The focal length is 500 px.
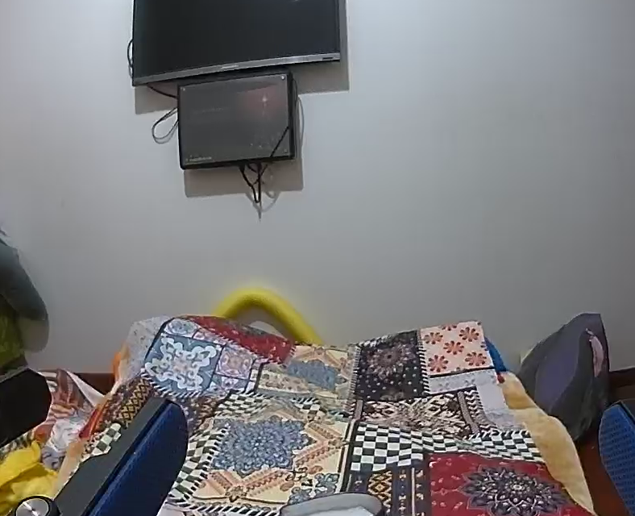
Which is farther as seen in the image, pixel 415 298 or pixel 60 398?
pixel 415 298

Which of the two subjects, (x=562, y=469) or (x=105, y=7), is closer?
(x=562, y=469)

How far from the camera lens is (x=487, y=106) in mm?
1569

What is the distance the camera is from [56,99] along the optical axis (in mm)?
1675

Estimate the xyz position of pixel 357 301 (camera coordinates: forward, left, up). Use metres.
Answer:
(1.721, -0.137, -0.149)

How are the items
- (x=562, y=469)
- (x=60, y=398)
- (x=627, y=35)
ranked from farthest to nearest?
(x=627, y=35) → (x=60, y=398) → (x=562, y=469)

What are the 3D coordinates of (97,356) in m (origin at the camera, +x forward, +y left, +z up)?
(1.836, 0.894, -0.385)

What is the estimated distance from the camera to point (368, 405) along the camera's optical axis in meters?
0.859

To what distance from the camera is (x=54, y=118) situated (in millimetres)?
1686

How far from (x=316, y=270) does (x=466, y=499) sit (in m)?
1.299

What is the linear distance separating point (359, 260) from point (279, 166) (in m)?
0.419

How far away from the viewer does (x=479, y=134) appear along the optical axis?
1.589 metres

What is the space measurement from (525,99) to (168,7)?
4.209 feet

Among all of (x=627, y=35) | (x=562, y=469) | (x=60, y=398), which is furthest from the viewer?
(x=627, y=35)

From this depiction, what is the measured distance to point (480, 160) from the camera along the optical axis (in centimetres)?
160.4

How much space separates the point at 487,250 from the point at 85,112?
61.27 inches

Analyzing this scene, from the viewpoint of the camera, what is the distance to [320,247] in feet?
5.577

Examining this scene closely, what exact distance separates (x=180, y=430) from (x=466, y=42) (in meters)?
1.710

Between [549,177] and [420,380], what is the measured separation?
1054mm

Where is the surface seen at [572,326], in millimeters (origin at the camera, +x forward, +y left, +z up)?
(1518, -857, -232)

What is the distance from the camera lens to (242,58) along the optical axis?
1.539 meters

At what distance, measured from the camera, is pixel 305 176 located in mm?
1662

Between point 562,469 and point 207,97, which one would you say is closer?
point 562,469
